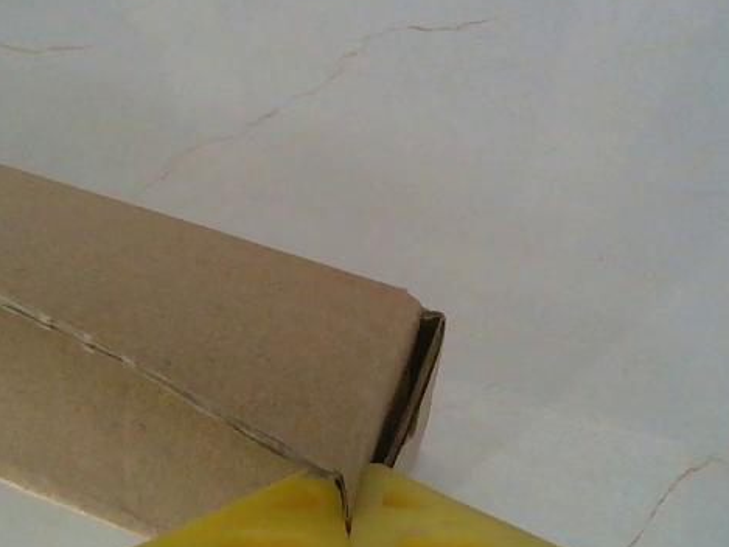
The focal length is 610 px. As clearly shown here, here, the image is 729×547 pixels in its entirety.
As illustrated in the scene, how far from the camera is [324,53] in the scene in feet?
1.11

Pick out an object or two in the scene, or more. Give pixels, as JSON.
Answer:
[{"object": "box", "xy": [128, 344]}, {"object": "dark open slit", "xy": [411, 375]}]

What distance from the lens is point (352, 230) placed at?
0.29m

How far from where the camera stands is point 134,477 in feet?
0.33

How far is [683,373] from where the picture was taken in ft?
0.85

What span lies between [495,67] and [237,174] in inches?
5.86

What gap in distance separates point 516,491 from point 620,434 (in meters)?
0.05

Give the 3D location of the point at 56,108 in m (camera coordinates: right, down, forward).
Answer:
(-0.171, -0.092, 0.333)

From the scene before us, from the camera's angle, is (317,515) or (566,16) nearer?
(317,515)

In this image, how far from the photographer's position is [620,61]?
328 mm

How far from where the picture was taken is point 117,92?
336mm

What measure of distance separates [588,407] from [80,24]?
349mm

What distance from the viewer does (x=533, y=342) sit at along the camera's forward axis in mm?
267

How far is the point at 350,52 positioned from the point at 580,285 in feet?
0.58

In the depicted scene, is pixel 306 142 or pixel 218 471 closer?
pixel 218 471

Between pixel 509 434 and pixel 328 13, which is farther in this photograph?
pixel 328 13

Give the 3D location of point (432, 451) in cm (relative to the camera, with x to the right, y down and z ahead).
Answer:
(2.8, 7.3, 25.0)

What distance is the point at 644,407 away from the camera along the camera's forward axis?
10.00 inches
